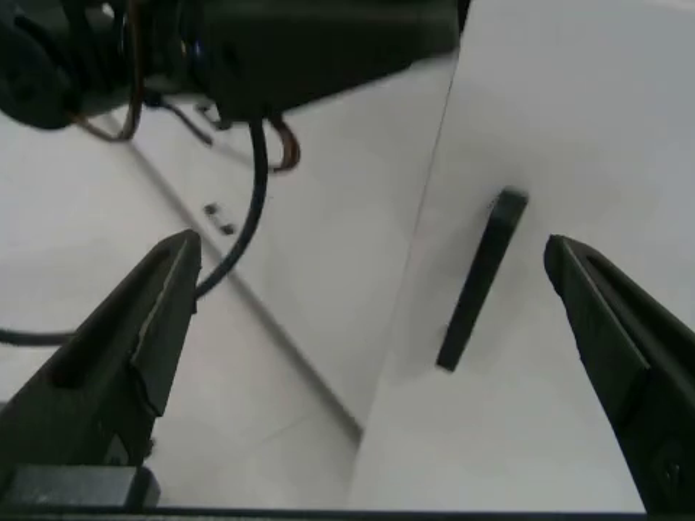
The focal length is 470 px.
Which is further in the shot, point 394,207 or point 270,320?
point 270,320

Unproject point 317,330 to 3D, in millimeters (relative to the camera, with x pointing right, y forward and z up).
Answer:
(-49, 782, -115)

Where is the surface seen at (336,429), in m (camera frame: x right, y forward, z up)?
(-0.020, 0.850, -0.302)

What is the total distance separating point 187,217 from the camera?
4.142 ft

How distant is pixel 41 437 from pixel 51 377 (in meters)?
0.014

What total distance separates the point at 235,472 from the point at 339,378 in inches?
9.01

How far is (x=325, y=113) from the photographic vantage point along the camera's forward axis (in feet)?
1.856

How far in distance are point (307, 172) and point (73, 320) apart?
2.184 ft

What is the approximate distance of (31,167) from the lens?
1.390 m

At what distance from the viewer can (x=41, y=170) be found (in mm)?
1382

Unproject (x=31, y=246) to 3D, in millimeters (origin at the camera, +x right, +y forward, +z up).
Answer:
(-769, 1138, 34)

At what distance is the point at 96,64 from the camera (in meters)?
0.254

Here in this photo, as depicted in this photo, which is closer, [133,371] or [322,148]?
[133,371]

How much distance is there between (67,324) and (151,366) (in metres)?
1.030

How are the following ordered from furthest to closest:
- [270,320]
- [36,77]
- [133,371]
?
1. [270,320]
2. [36,77]
3. [133,371]

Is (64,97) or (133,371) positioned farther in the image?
(64,97)

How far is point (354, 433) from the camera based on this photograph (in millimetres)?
845

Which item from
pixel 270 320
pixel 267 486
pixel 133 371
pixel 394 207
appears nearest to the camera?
pixel 133 371

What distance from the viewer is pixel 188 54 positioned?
0.703 ft

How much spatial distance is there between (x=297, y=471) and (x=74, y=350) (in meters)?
0.777

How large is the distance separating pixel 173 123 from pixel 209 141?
0.639 feet

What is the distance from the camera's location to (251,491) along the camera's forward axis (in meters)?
0.751

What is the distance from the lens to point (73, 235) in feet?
3.878
